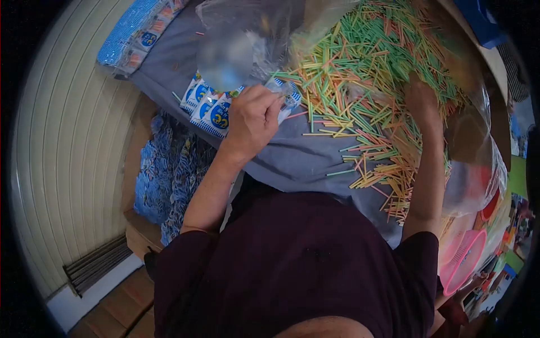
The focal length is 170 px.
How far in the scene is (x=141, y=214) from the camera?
2.164 feet

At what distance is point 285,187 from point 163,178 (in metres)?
0.602

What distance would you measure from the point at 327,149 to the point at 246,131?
6.94 inches

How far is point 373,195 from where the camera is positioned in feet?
1.149

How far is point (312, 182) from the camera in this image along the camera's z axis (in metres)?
0.338

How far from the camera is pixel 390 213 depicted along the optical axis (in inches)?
13.76

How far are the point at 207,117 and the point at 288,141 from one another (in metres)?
0.166

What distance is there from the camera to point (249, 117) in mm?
232

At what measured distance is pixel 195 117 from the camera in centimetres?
30.5

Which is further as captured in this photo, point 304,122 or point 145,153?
point 145,153

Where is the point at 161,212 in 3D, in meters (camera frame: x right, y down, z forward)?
(-0.536, 0.195, 0.662)

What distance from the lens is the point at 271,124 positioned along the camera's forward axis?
0.263 metres

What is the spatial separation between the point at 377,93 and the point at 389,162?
154mm

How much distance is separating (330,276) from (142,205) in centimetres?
85.6

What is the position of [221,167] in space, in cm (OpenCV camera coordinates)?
(-9.0, -0.5, 27.6)

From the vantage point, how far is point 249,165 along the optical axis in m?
0.349

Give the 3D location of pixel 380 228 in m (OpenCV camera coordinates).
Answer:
(0.251, 0.139, 0.349)

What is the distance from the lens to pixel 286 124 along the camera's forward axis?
1.112ft

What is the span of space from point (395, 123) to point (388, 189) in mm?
154
